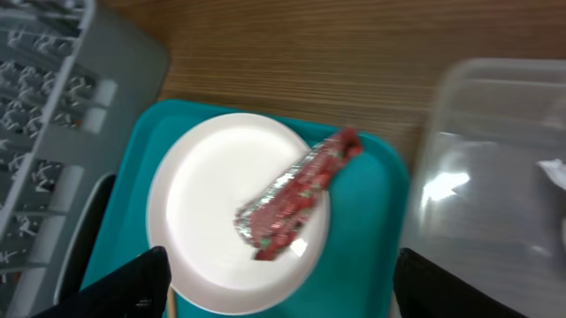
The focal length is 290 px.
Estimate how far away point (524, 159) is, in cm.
22.4
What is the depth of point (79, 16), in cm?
32.5
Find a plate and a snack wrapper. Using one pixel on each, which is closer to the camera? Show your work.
Plate: pixel (233, 154), depth ~ 30.1 cm
Snack wrapper: pixel (271, 217), depth ~ 24.3 cm
Depths: 24.3 < 30.1
Answer: snack wrapper
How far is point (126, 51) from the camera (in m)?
0.305
